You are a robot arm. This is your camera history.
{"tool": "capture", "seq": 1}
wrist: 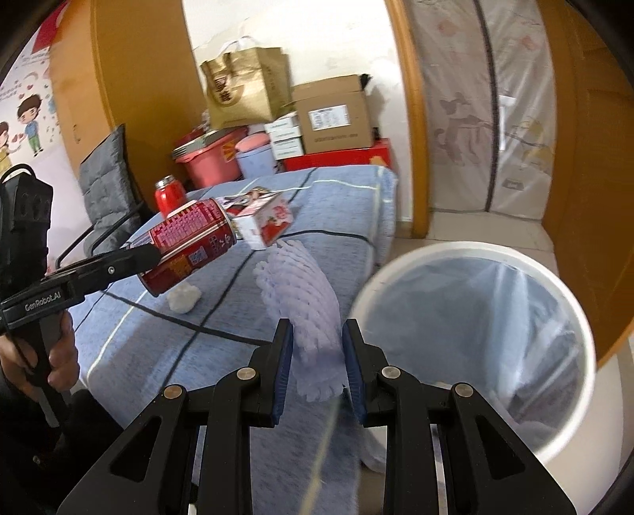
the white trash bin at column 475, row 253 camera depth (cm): 23.0
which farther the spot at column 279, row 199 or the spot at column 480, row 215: spot at column 480, row 215
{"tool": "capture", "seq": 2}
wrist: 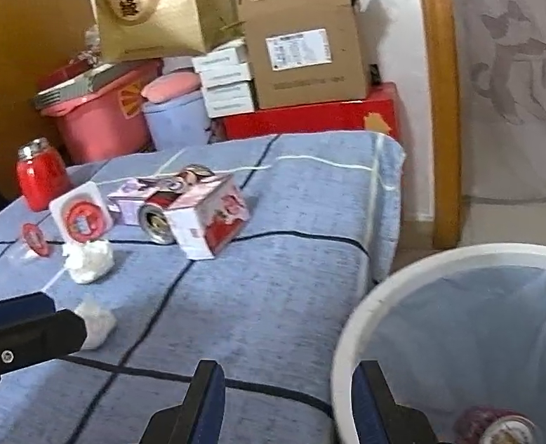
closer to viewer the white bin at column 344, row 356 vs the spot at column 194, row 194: white bin at column 344, row 356
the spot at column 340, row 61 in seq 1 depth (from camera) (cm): 68.6
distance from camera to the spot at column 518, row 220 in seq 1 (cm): 101.3
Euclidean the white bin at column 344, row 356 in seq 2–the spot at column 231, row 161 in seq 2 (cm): 38.7
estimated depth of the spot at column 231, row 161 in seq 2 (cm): 58.5
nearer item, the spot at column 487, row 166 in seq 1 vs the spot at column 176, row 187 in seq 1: spot at column 176, row 187 in seq 1
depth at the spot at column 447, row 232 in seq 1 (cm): 107.8
